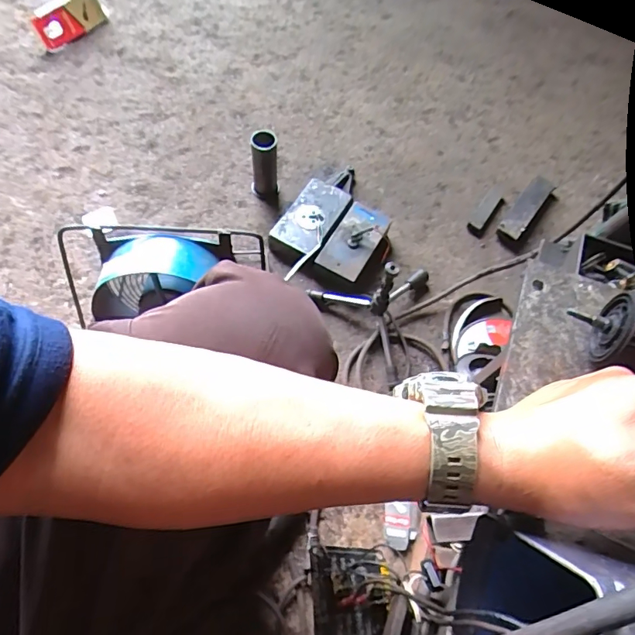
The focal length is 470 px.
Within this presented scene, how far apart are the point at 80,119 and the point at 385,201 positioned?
0.647m

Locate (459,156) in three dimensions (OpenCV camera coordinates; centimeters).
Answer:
(30.4, -34.6, 99.8)

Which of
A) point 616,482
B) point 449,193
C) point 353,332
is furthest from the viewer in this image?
point 449,193

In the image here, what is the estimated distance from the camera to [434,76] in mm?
1091

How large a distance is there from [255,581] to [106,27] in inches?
44.95

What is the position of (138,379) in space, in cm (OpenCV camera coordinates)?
(-8.7, 3.0, 22.7)

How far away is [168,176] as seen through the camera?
917 mm

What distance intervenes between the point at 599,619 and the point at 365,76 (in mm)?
1154

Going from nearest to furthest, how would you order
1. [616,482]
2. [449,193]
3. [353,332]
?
[616,482], [353,332], [449,193]

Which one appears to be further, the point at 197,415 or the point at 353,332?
the point at 353,332

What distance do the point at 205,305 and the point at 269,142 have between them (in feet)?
1.924

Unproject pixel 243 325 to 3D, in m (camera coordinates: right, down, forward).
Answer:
(-0.047, 0.005, 0.295)

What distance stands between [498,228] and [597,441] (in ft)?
2.489

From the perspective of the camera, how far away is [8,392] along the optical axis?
0.632 ft

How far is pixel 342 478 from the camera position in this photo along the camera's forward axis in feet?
0.758

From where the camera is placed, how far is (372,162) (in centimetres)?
97.8

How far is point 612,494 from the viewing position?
0.210 metres

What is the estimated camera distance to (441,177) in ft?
3.199

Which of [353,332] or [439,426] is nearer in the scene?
[439,426]

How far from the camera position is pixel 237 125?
97.5cm

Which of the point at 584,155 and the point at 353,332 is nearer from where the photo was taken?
the point at 353,332

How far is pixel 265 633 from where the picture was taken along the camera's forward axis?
0.614 meters
